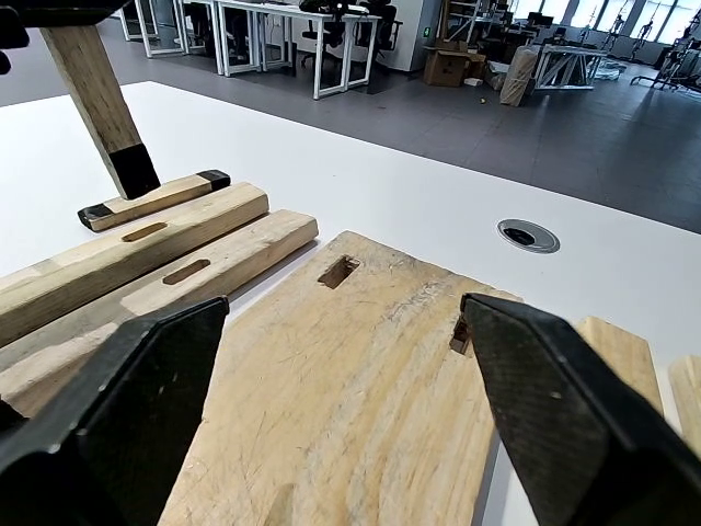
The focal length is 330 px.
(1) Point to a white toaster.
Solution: This image doesn't seem to have a white toaster in it.
